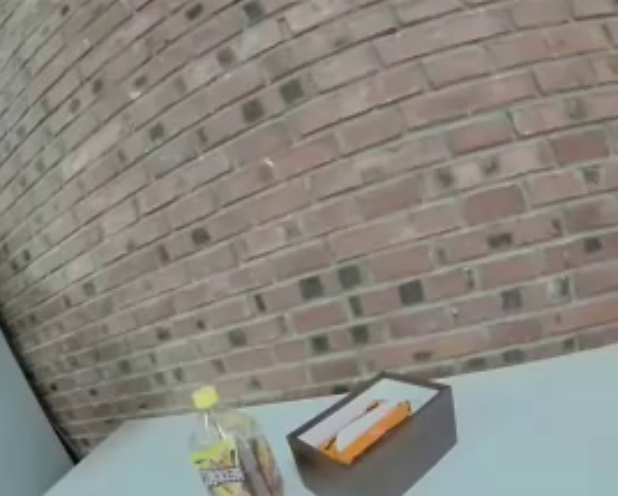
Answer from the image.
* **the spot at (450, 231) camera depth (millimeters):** 635
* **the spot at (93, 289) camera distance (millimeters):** 781
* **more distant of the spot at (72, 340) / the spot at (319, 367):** spot at (72, 340)
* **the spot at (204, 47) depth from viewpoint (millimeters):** 654
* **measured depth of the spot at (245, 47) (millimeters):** 644
